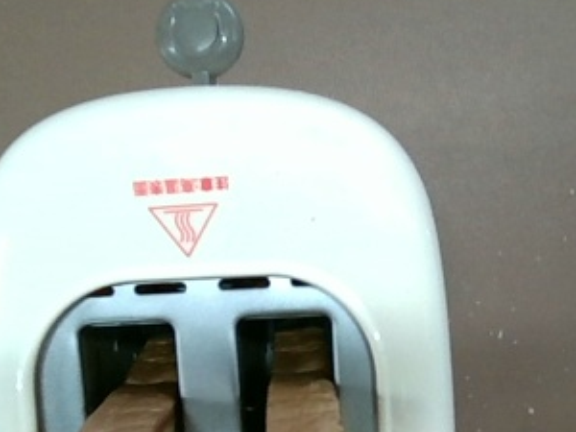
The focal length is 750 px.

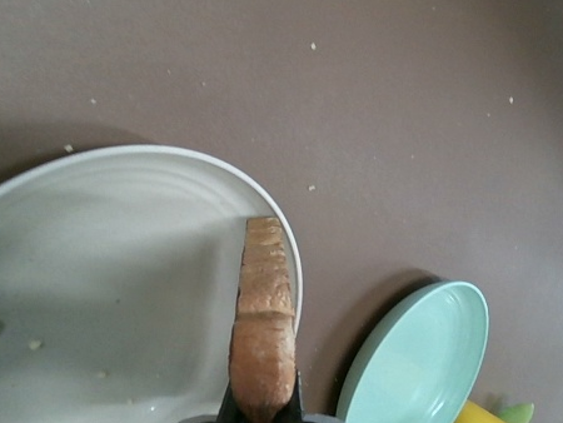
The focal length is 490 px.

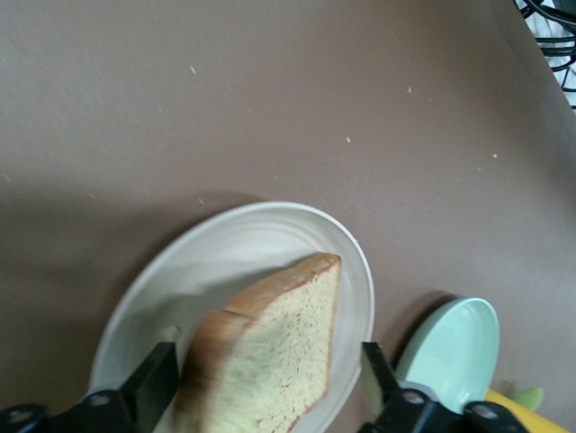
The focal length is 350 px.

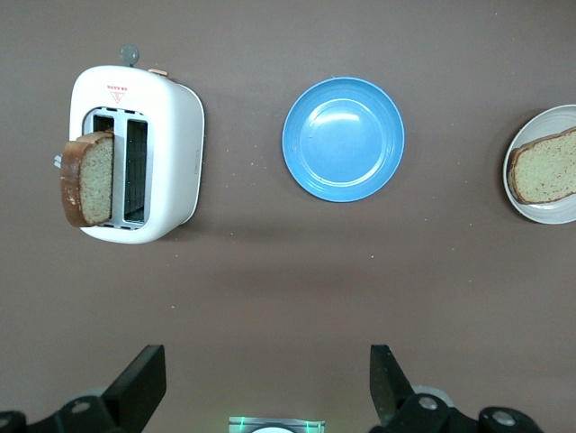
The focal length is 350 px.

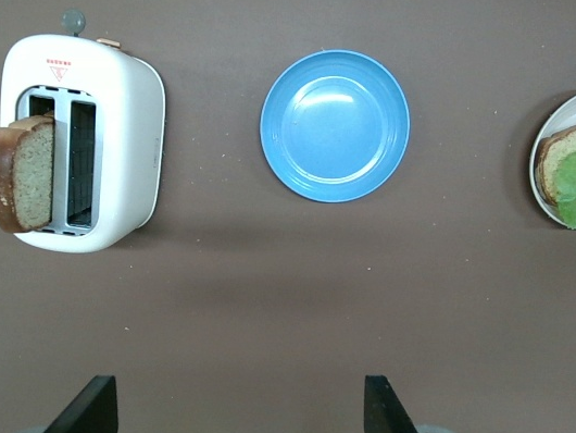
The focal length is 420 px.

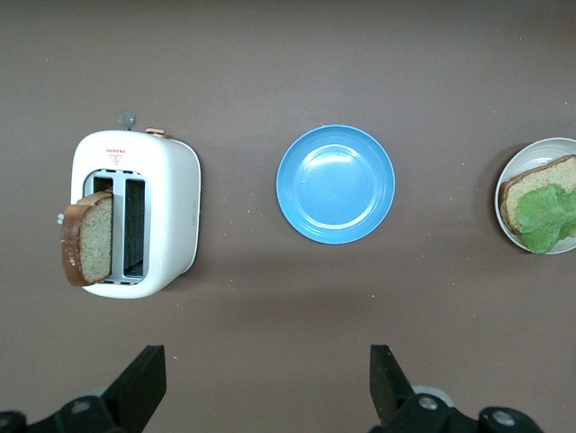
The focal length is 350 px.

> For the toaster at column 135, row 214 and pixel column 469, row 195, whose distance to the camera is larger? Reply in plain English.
Pixel column 469, row 195, I'd say.
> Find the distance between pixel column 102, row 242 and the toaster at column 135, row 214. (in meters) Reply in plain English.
I get 0.065 meters.
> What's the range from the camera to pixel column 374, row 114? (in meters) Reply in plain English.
Approximately 0.593 meters.
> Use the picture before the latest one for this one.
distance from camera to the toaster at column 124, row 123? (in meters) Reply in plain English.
About 0.424 meters.
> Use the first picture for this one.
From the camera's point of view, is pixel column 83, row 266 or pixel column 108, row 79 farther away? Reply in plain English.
The more distant is pixel column 108, row 79.
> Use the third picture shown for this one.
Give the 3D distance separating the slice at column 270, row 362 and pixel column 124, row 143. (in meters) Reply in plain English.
approx 0.137 meters
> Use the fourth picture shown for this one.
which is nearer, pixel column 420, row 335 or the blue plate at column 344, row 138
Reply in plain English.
The blue plate at column 344, row 138 is nearer.
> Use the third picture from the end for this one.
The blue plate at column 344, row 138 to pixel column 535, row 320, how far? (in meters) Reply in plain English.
That's roughly 0.510 meters.
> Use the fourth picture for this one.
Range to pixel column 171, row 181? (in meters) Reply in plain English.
That's 0.451 meters.
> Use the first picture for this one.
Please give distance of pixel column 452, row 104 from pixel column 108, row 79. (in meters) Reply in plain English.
Around 0.159 meters, point to point.
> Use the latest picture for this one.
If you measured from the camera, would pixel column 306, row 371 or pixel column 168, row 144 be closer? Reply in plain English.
That's pixel column 168, row 144.
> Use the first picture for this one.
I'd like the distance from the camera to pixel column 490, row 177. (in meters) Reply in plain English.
Roughly 0.347 meters.
